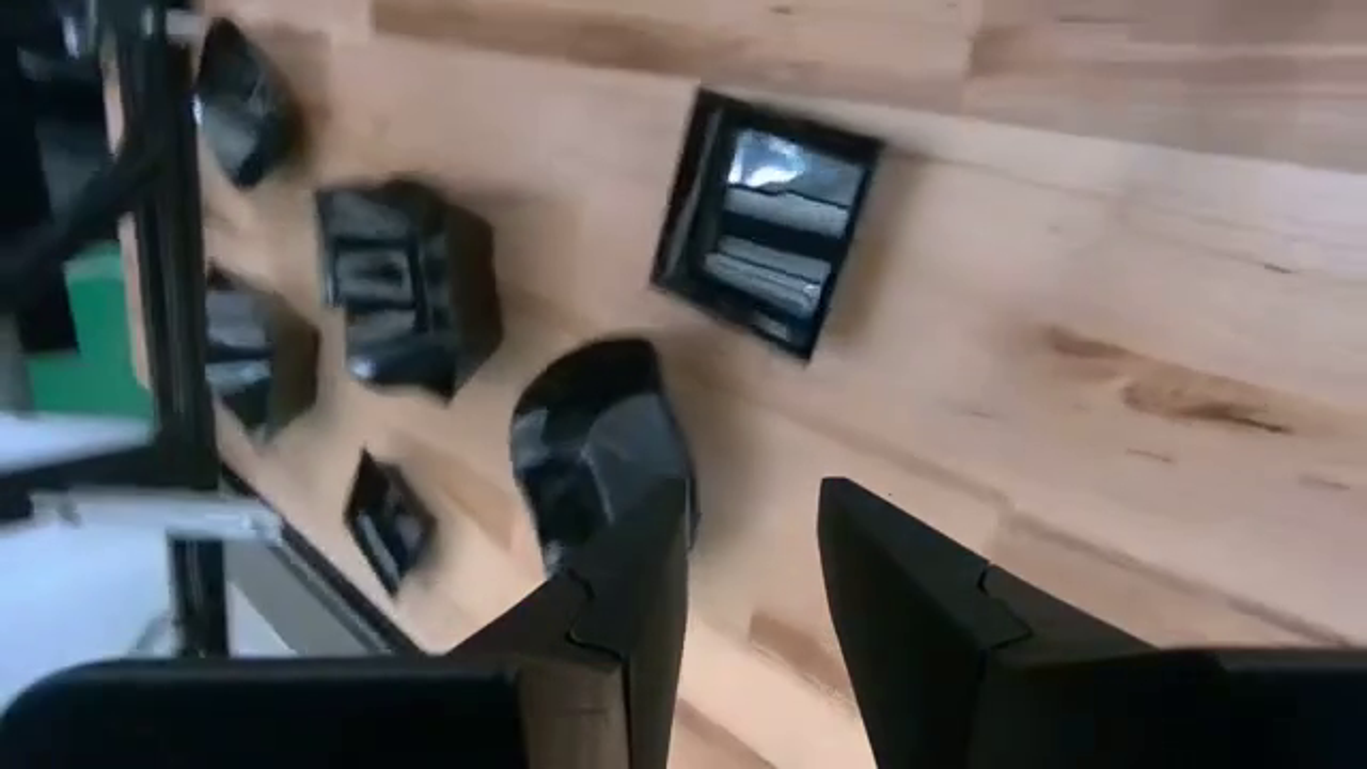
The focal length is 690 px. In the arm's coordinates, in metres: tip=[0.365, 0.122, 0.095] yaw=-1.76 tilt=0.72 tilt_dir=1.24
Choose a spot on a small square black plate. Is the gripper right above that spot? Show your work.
Small square black plate: at (776, 169)
Spot straight below the gripper: (985, 382)
Offset right in the picture ~ -0.060 m
Offset up in the picture ~ 0.054 m
Picture right, in the arm's axes = (cos(yaw), sin(yaw)) = (cos(-1.76), sin(-1.76)) = (-0.188, -0.982)
Picture up, in the arm's axes = (-sin(yaw), cos(yaw)) = (0.982, -0.188)
Move = offset right * picture right + offset up * picture up = -0.060 * (-0.188, -0.982) + 0.054 * (0.982, -0.188) = (0.064, 0.049) m
Goal = tip + move = (0.365, 0.122) + (0.064, 0.049) = (0.429, 0.171) m
Distance to move = sqrt(0.064**2 + 0.049**2) = 0.081 m
Lined up (within 0.02 m)? 0.081 >= 0.02, so no
